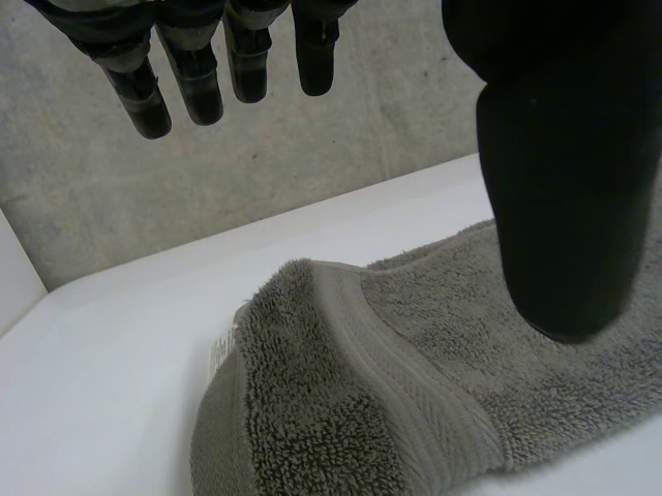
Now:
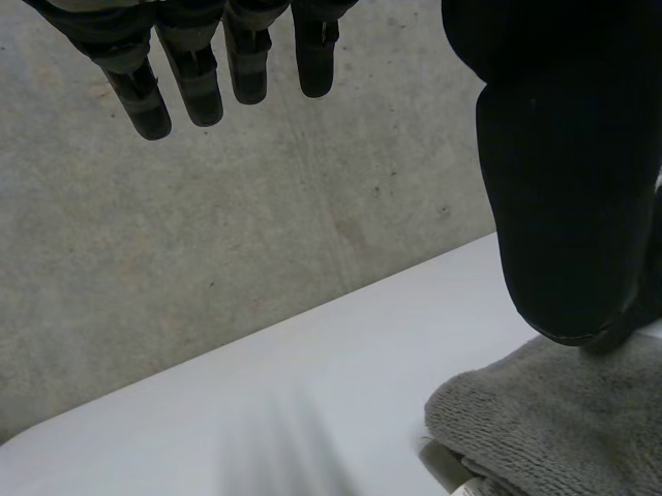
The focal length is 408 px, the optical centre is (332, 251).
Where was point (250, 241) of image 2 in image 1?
[295, 115]
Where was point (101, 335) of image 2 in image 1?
[146, 196]
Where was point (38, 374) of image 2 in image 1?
[87, 228]
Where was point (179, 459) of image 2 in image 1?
[229, 290]
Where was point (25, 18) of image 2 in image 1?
out of view
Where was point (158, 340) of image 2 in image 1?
[200, 207]
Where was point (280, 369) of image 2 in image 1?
[323, 231]
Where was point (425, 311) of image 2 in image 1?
[469, 188]
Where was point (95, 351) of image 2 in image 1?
[140, 212]
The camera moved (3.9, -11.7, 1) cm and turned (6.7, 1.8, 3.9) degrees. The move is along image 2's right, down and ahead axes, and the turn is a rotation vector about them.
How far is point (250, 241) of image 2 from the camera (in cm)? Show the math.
Same point in image 1: (295, 115)
Lens distortion: small
With the camera's turn undone = (295, 115) rotated by (-6.7, -1.8, -3.9) degrees = (276, 169)
Disparity in y = 169 - 241 = -72 px
Pixels from centre = 169 - 251 = -82 px
Depth = (focal length * move down - pixels from centre * move ahead) / disparity = (408 * (-11.7) - (-82) * 1) / (-72) = (-4773.6 - (-82)) / (-72) = -4691.6 / (-72) = 65.2 cm
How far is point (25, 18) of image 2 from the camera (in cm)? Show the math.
Same point in image 1: out of view, so can't triangulate
Depth ≈ 51.3 cm
